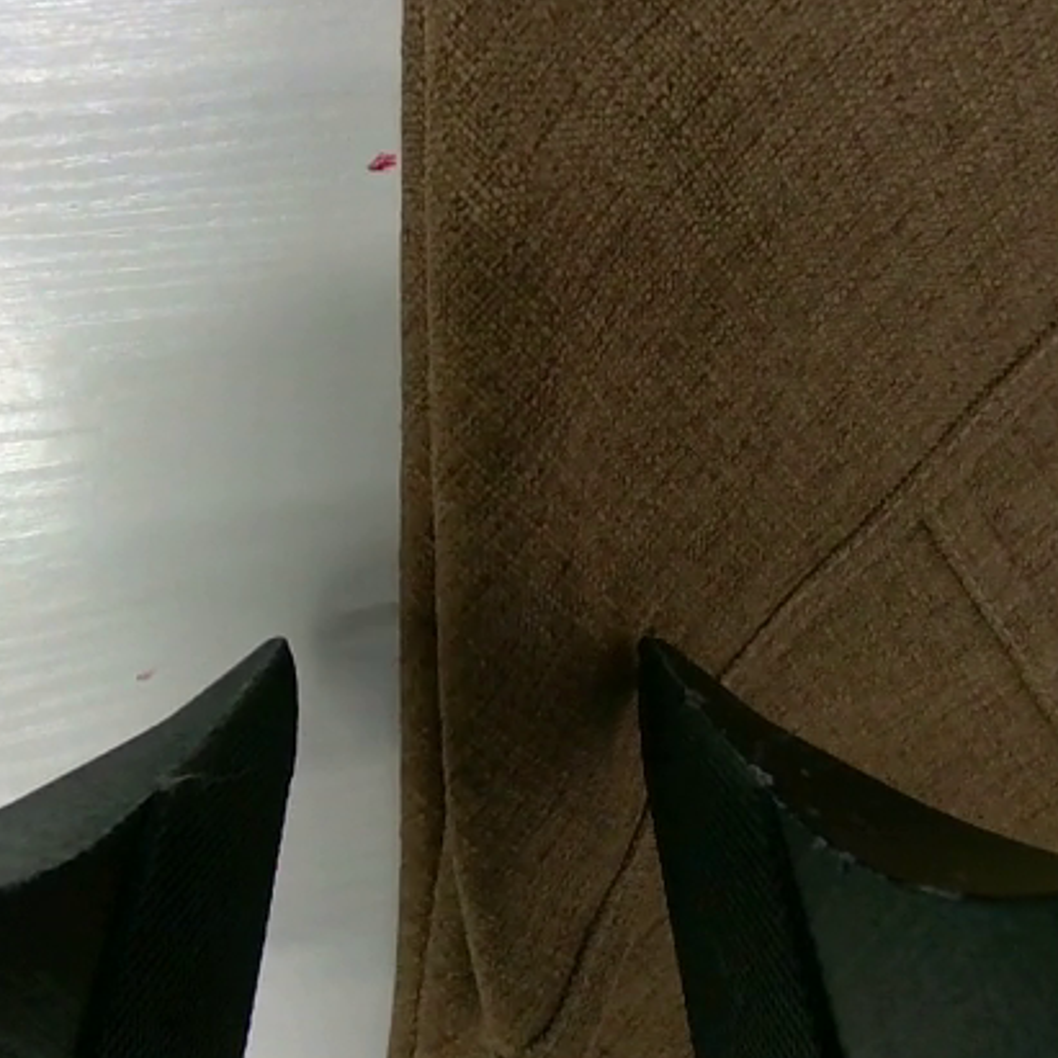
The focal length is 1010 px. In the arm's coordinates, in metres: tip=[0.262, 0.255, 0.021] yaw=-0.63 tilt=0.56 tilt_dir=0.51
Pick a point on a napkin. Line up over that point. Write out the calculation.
Napkin: pixel (814, 289)
Where the gripper would land: (457, 655)
Gap right in the picture ≈ 0.055 m
Gap up in the picture ≈ 0.051 m
Picture right, in the arm's axes = (cos(yaw), sin(yaw)) = (cos(-0.63), sin(-0.63)) = (0.808, -0.589)
Picture up, in the arm's axes = (-sin(yaw), cos(yaw)) = (0.589, 0.808)
Move = gap right · picture right + gap up · picture up = 0.055 · (0.808, -0.589) + 0.051 · (0.589, 0.808) = (0.074, 0.009) m
Target = tip + move = (0.262, 0.255) + (0.074, 0.009) = (0.336, 0.264) m
Distance to move = √(0.074² + 0.009²) = 0.075 m
Lined up before moving (within 0.02 m)? 0.075 ≥ 0.02, so no
